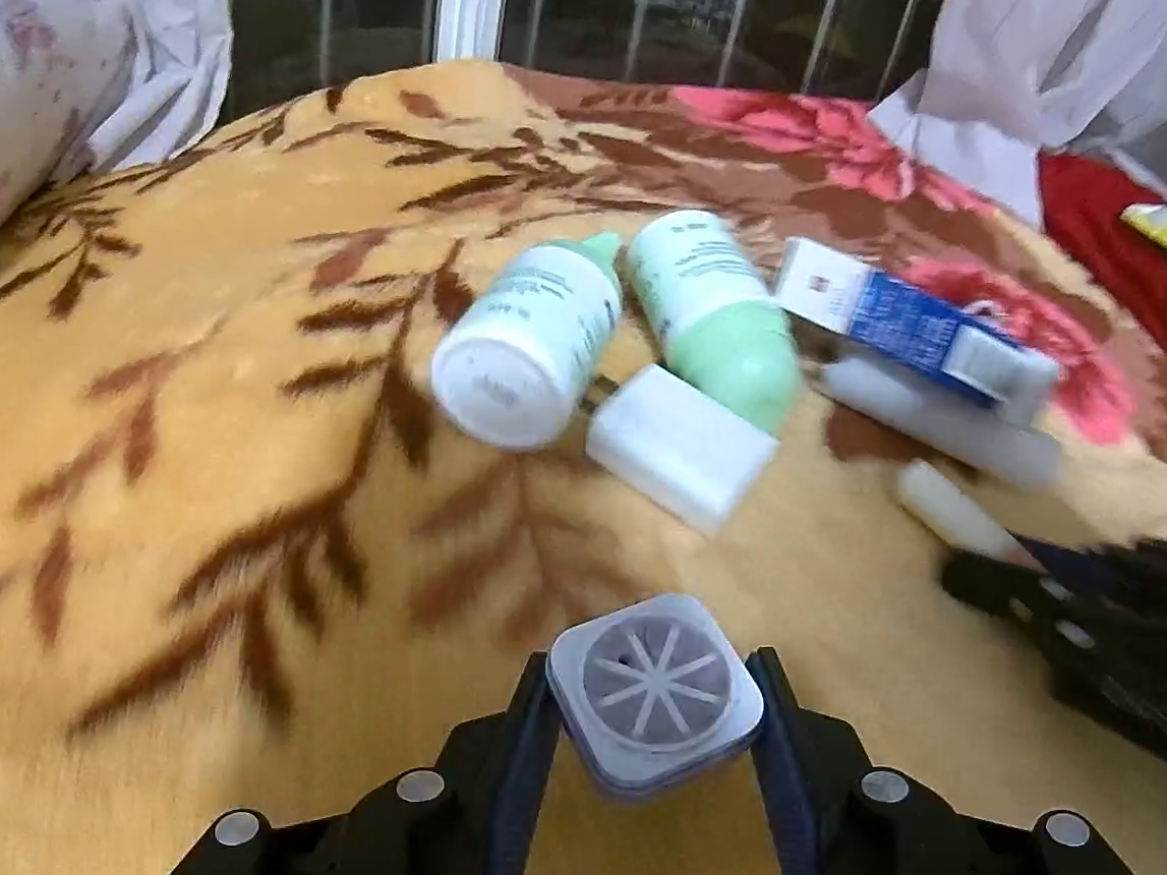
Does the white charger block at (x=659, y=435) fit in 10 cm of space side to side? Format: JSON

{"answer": true}

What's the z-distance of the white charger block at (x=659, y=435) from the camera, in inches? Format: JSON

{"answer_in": 8}

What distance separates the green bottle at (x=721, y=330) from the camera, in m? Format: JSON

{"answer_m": 0.21}

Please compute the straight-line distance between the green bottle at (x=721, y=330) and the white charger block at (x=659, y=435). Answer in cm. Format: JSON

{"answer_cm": 5}

